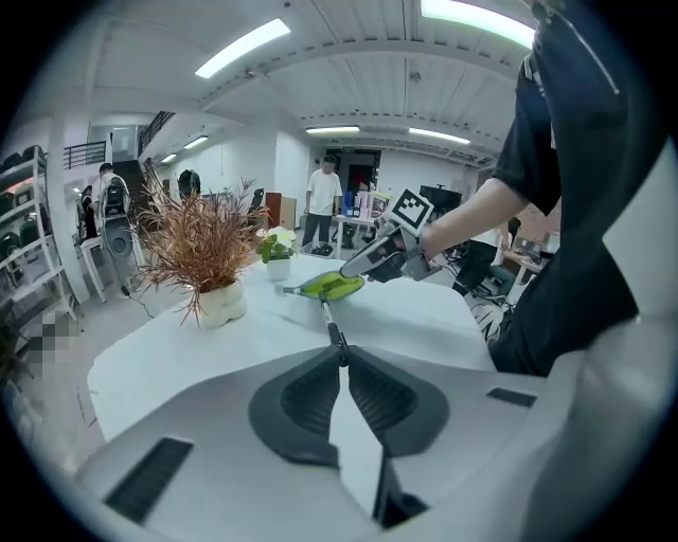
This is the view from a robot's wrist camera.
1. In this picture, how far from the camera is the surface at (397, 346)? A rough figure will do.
About 11 inches.
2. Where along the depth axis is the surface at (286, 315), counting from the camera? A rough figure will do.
About 13 inches.
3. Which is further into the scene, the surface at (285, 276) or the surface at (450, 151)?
The surface at (450, 151).
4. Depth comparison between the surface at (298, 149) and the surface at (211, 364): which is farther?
The surface at (298, 149).
